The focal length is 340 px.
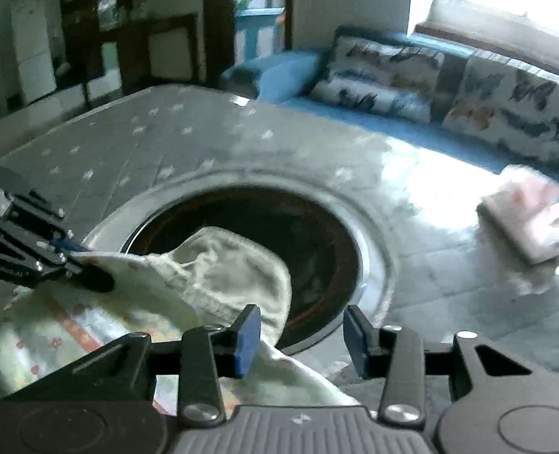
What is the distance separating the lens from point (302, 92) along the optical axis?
5.578 feet

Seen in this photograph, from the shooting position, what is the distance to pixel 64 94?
3.600 m

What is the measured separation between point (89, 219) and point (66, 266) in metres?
0.163

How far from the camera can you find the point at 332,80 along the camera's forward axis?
162.7cm

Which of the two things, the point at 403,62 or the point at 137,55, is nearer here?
the point at 403,62

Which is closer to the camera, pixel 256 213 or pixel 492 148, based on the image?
pixel 256 213

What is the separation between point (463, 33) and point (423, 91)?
63.7cm

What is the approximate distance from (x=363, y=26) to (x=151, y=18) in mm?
1953

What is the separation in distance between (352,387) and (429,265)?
5.97 inches

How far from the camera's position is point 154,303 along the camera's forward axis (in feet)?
0.792

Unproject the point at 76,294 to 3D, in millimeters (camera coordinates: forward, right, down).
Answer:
(246, -172, 56)

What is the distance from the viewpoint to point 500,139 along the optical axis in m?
1.324

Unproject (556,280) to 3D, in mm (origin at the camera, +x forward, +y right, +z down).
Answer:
(275, 297, 57)

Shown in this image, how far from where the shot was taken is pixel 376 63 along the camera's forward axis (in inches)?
62.36

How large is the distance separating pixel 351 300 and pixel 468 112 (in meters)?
1.551

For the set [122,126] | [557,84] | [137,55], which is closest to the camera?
[122,126]

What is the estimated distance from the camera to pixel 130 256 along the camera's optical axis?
9.59 inches

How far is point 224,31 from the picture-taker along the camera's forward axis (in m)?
2.516

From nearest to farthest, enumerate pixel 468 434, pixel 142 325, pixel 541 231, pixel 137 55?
1. pixel 468 434
2. pixel 142 325
3. pixel 541 231
4. pixel 137 55

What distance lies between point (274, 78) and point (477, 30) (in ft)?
5.048

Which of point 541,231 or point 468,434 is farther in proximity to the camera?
point 541,231

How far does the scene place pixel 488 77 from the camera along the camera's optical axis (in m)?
1.306

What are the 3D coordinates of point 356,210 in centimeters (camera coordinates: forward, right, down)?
(37.5, 8.6, -1.8)
